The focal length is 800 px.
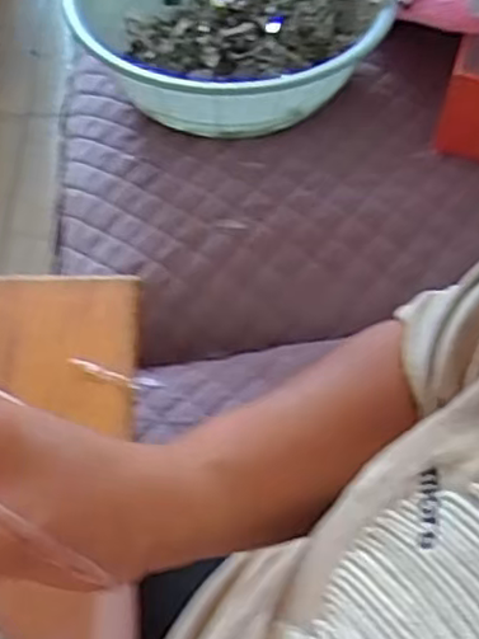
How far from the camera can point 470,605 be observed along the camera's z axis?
258mm

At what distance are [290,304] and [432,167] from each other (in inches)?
8.03

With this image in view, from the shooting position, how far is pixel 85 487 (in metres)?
0.284

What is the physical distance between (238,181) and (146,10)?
0.867ft

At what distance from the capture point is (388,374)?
1.317 feet

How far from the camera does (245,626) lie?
44.9 centimetres

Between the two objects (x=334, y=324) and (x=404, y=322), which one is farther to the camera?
(x=334, y=324)

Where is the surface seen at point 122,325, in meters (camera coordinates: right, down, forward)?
(-0.088, 0.005, 0.600)

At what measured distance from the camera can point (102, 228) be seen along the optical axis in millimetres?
804

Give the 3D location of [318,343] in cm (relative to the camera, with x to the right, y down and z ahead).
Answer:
(7.2, 2.2, 74.0)

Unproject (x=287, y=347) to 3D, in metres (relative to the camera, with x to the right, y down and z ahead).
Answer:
(0.044, 0.026, 0.739)

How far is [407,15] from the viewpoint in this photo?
79.3 cm

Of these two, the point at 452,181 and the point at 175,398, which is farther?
the point at 452,181

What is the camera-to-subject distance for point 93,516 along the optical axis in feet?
0.920

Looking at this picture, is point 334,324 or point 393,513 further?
point 334,324

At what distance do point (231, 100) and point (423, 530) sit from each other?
525mm

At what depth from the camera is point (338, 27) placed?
0.828 meters

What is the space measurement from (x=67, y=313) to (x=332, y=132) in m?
0.371

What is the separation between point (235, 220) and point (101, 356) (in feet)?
0.798

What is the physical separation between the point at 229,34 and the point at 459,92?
9.55 inches

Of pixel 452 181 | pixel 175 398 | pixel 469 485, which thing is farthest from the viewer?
pixel 452 181

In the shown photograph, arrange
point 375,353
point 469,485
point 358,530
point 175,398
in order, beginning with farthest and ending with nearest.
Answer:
point 175,398
point 375,353
point 358,530
point 469,485

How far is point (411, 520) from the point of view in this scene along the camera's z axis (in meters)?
0.290
